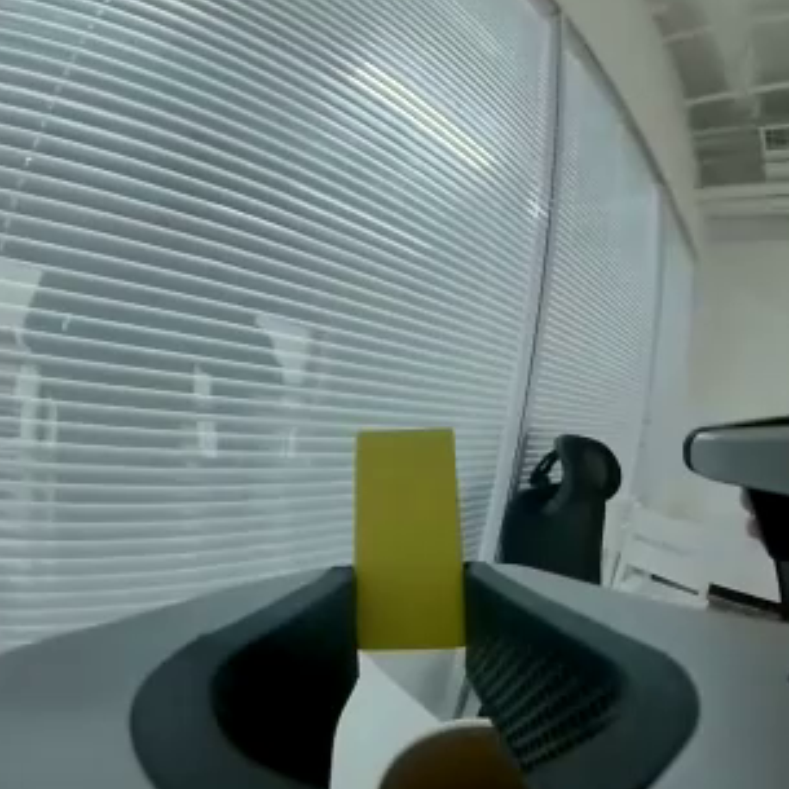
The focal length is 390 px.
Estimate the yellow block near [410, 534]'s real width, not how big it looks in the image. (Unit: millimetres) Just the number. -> 31
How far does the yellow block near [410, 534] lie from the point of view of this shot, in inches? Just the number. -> 4
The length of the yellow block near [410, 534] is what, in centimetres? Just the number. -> 6
